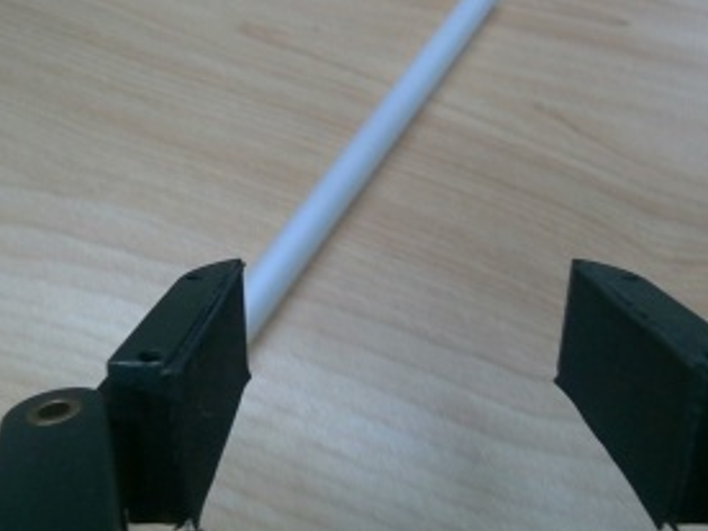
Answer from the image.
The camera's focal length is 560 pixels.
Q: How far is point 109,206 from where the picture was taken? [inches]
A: about 7.0 in
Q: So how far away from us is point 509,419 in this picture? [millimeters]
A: about 146 mm
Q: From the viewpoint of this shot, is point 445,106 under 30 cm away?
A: yep
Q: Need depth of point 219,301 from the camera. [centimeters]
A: about 8.4 cm
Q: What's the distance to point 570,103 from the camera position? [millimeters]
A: about 196 mm
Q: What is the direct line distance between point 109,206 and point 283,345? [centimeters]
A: about 7.5 cm
